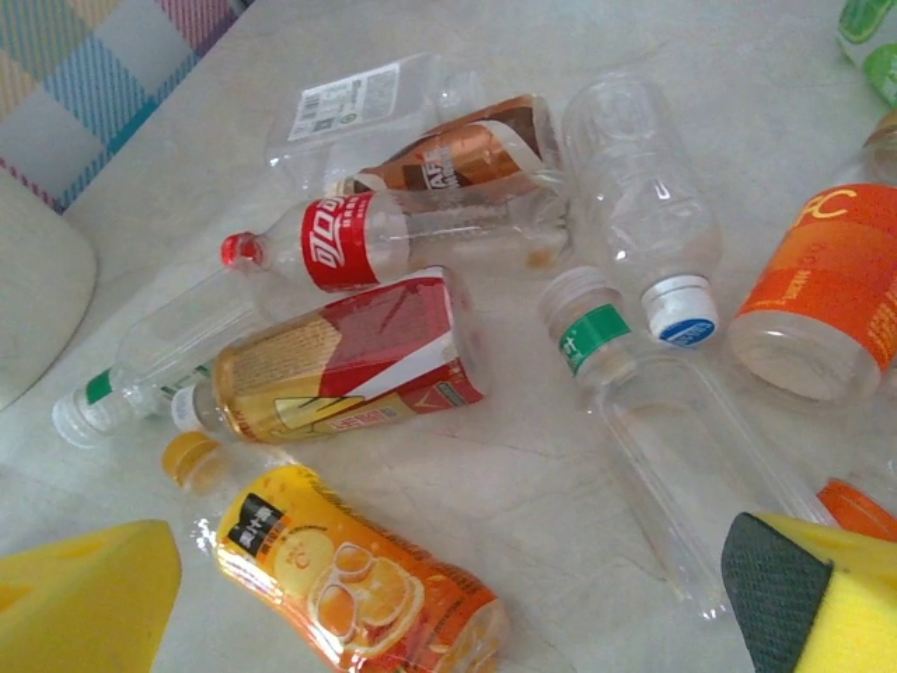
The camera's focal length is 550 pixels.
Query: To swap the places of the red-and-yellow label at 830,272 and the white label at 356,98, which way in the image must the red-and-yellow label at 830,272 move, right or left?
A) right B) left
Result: B)
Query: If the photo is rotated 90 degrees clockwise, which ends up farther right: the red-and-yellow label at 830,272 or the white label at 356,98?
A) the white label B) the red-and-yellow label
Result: A)
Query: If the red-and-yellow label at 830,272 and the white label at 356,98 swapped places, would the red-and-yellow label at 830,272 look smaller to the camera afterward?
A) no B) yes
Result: B)
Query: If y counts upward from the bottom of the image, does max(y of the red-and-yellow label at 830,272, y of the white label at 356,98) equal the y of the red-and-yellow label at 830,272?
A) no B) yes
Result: A)
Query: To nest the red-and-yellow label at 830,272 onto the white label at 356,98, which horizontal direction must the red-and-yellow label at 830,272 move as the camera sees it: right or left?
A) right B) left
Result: B)
